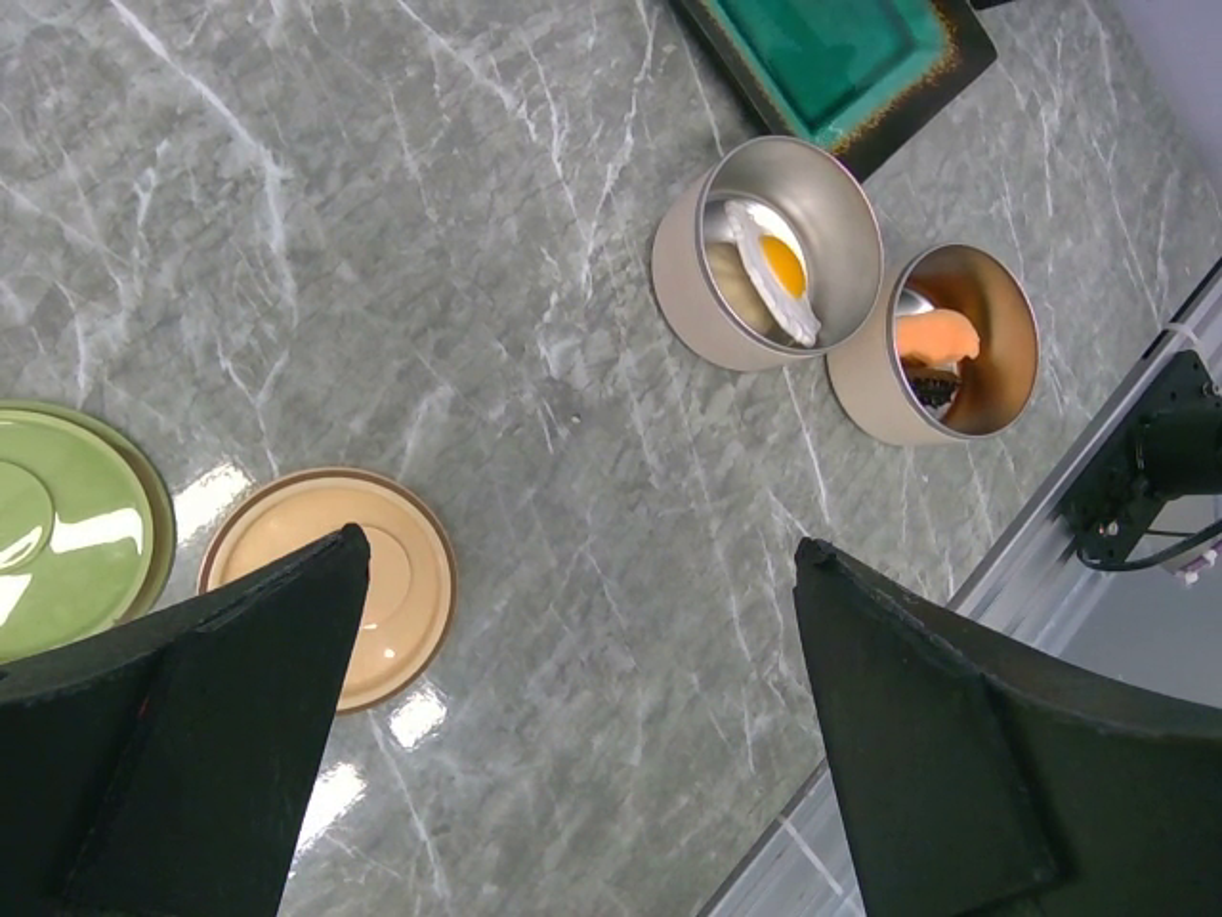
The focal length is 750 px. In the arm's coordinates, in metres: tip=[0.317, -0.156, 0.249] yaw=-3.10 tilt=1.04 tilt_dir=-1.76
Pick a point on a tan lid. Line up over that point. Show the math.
Tan lid: at (298, 507)
Where the gripper would land: (423, 549)
Offset right in the picture: about -0.057 m
Offset up in the picture: about 0.018 m
Picture right, in the arm's axes = (cos(yaw), sin(yaw)) = (cos(-3.10), sin(-3.10)) = (-0.999, -0.042)
Picture up, in the arm's axes = (-sin(yaw), cos(yaw)) = (0.042, -0.999)
Move = offset right * picture right + offset up * picture up = -0.057 * (-0.999, -0.042) + 0.018 * (0.042, -0.999) = (0.058, -0.016) m
New position = tip + move = (0.317, -0.156) + (0.058, -0.016) = (0.375, -0.172) m
Distance to move = sqrt(0.058^2 + (-0.016)^2) = 0.060 m
Lined up before moving (within 0.02 m)? 0.060 >= 0.02, so no
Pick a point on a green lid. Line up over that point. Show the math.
Green lid: at (73, 505)
Where the gripper would land: (423, 549)
Offset right in the picture: about -0.145 m
Offset up in the picture: about 0.015 m
Picture right, in the arm's axes = (cos(yaw), sin(yaw)) = (cos(-3.10), sin(-3.10)) = (-0.999, -0.042)
Picture up, in the arm's axes = (-sin(yaw), cos(yaw)) = (0.042, -0.999)
Move = offset right * picture right + offset up * picture up = -0.145 * (-0.999, -0.042) + 0.015 * (0.042, -0.999) = (0.145, -0.009) m
New position = tip + move = (0.317, -0.156) + (0.145, -0.009) = (0.462, -0.165) m
Distance to move = sqrt(0.145^2 + (-0.009)^2) = 0.145 m
Lined up before moving (within 0.02 m)? 0.145 >= 0.02, so no
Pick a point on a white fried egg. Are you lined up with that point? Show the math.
White fried egg: at (766, 239)
Where the gripper would land: (423, 549)
Offset right in the picture: about 0.168 m
Offset up in the picture: about 0.169 m
Picture right, in the arm's axes = (cos(yaw), sin(yaw)) = (cos(-3.10), sin(-3.10)) = (-0.999, -0.042)
Picture up, in the arm's axes = (-sin(yaw), cos(yaw)) = (0.042, -0.999)
Move = offset right * picture right + offset up * picture up = 0.168 * (-0.999, -0.042) + 0.169 * (0.042, -0.999) = (-0.161, -0.176) m
New position = tip + move = (0.317, -0.156) + (-0.161, -0.176) = (0.156, -0.332) m
Distance to move = sqrt((-0.161)^2 + (-0.176)^2) = 0.239 m
Lined up (within 0.02 m)? 0.239 >= 0.02, so no
